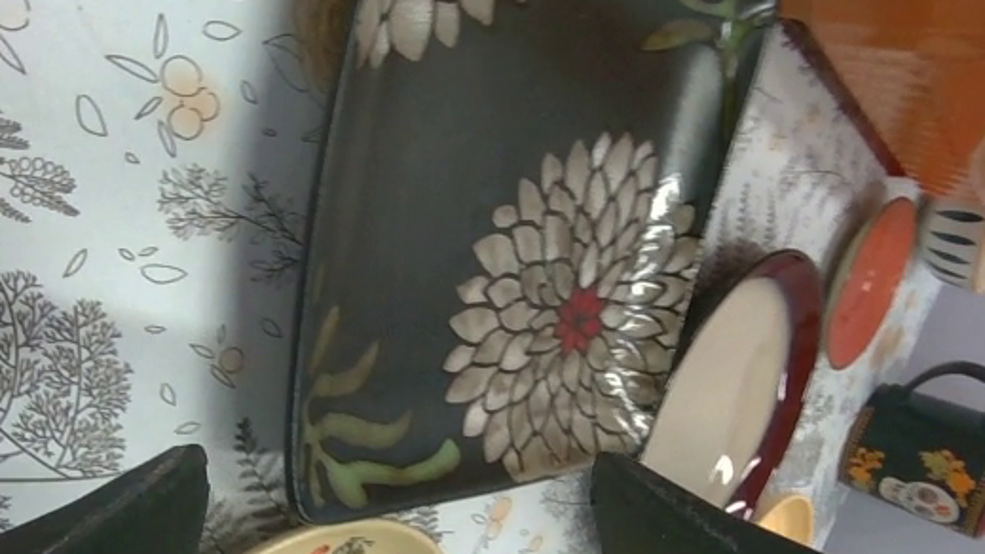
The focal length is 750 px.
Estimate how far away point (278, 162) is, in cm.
18.9
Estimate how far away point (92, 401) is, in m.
0.178
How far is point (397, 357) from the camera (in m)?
0.225
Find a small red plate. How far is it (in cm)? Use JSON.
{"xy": [877, 257], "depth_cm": 49.4}
